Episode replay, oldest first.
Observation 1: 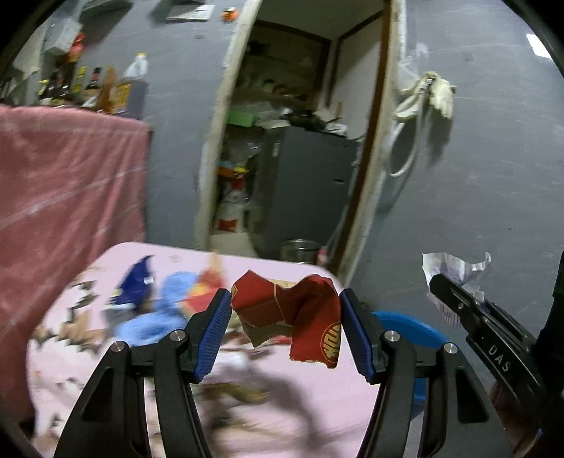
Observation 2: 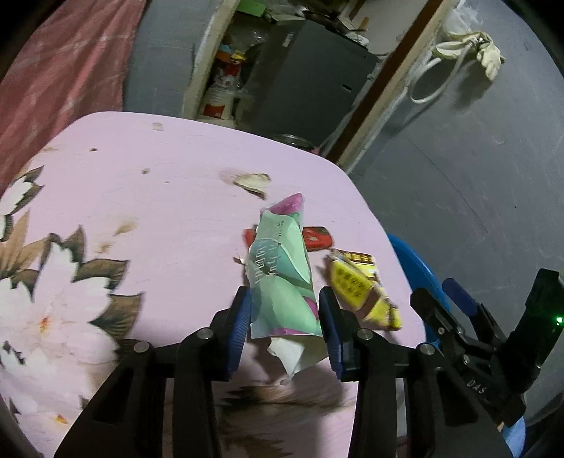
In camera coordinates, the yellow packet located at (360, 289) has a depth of 14.7 centimeters.
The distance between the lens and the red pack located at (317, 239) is 18.7 centimeters.
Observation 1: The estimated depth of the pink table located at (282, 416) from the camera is 14.3 centimeters.
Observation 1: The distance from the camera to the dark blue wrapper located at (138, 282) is 22.8 centimeters.
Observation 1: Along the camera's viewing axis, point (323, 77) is 166.3 centimeters out.
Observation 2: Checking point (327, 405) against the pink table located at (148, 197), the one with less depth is point (327, 405).
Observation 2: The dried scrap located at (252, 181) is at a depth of 21.8 centimeters.
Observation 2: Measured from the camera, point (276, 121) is 103.8 centimeters away.
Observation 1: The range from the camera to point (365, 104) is 118.9 centimeters.
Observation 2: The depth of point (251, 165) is 23.8 centimeters.
